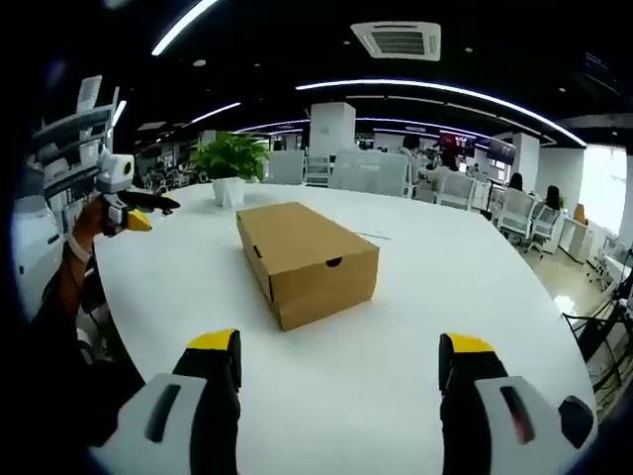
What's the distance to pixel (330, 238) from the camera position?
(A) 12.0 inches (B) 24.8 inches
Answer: A
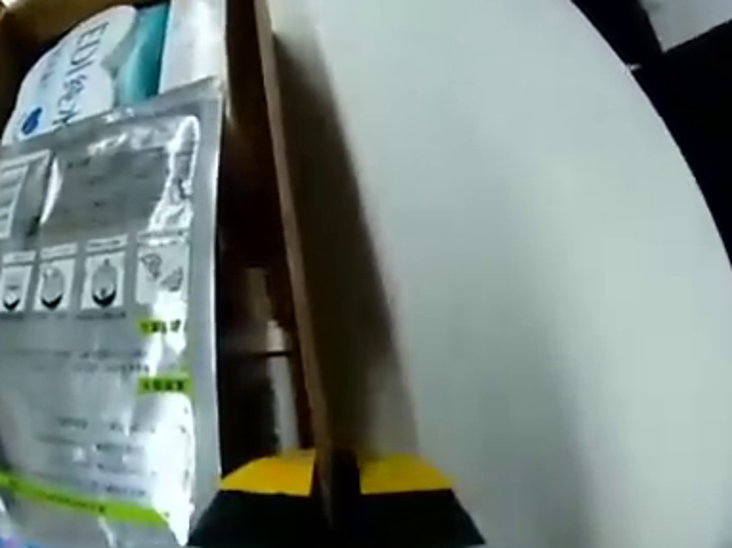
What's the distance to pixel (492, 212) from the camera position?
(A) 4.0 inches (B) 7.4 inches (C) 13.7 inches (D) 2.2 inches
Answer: B
